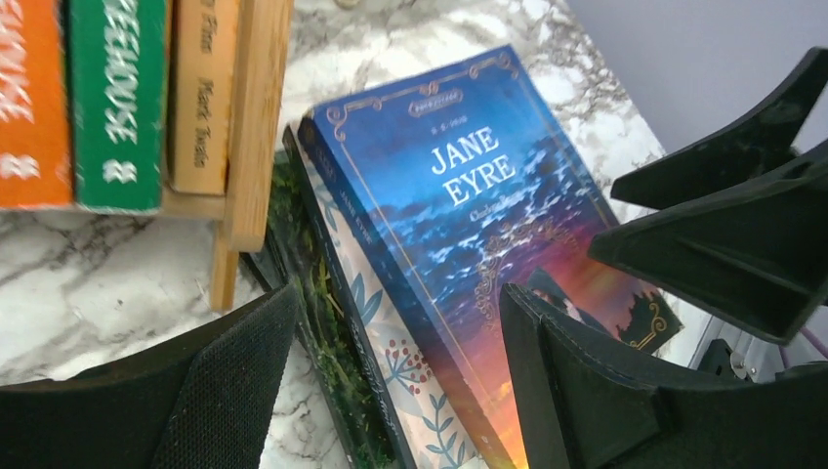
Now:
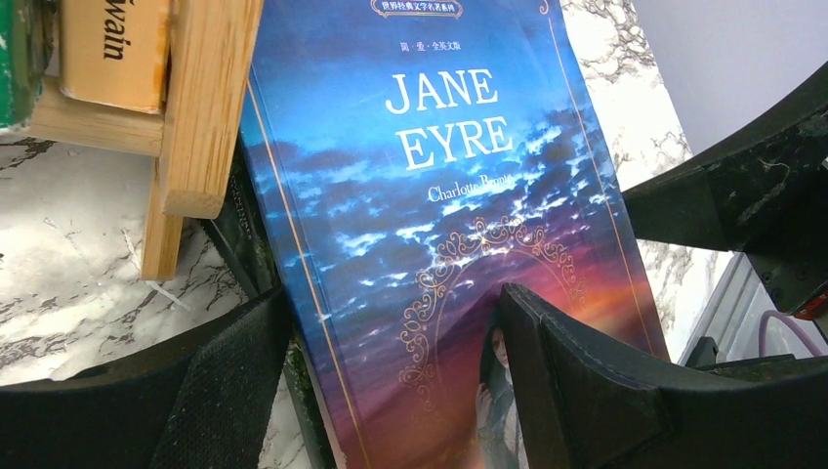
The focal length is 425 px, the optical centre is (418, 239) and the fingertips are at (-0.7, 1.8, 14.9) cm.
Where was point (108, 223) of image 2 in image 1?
[186, 274]
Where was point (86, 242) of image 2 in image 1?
[172, 289]
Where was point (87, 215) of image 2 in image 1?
[172, 270]
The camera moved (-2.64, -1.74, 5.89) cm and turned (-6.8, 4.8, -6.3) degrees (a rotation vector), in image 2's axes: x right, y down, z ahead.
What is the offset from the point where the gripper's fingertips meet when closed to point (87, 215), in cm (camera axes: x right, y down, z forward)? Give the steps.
Same point in image 1: (172, 270)
Lens distortion: small
Without the rotation = (172, 270) rotated by (6.8, -4.8, 6.3) degrees = (122, 189)
Shift in x = 122 - 87 = 35 px
Pixels from centre = 122 - 418 = -296 px
Depth = (focal length * move right - pixels from centre * move ahead) / shift = (425 * (-2.64) - (-296) * 5.89) / 35 = (-1122 - (-1743.44)) / 35 = 621.44 / 35 = 17.8 cm
Right of the camera: about -14.1 cm
Down from the camera: about -1.0 cm
From the fingertips = (right, down, depth) - fingertips = (-14.1, -1.0, 17.8) - (-0.7, 1.8, 14.9) = (-13.4, -2.8, 2.9) cm
Would the fingertips close on that exact spot? no
